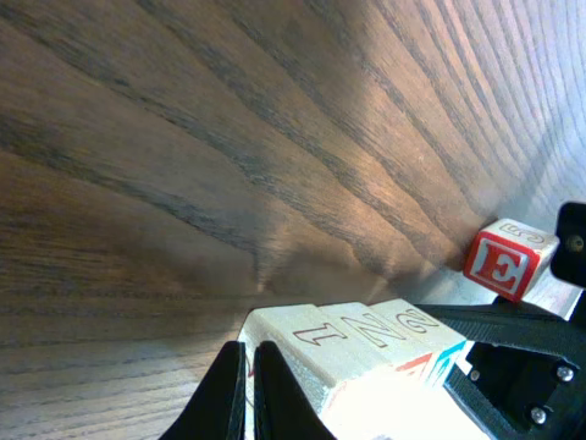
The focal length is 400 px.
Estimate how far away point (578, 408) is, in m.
0.16
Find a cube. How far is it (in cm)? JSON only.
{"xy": [514, 248], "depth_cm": 19.7}
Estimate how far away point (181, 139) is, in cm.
7.5
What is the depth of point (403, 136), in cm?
12.5
